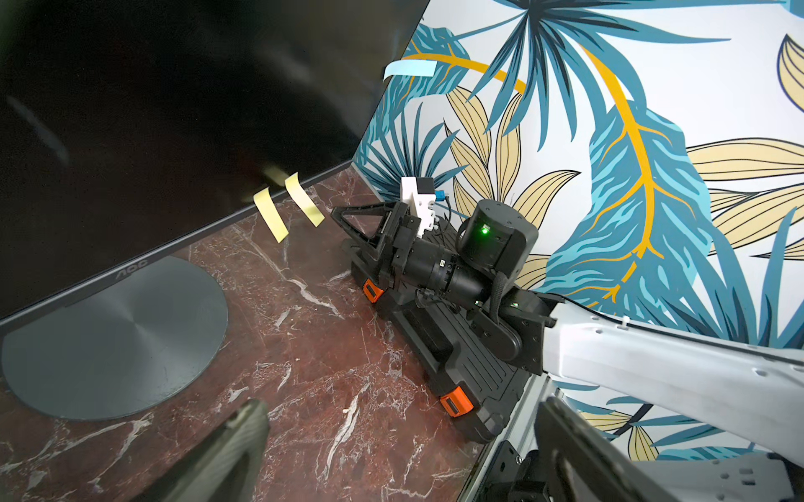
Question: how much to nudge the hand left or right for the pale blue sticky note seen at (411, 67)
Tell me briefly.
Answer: It comes to 0.013 meters right.

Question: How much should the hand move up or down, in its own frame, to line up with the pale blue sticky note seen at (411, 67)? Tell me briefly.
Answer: Go 0.121 meters up.

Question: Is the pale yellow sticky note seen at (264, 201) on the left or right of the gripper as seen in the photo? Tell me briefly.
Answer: Left, I think.

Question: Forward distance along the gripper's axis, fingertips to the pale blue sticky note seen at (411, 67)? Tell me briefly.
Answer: About 0.349 meters along the axis.

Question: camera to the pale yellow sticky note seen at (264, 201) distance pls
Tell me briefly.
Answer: I'd estimate 0.328 meters.

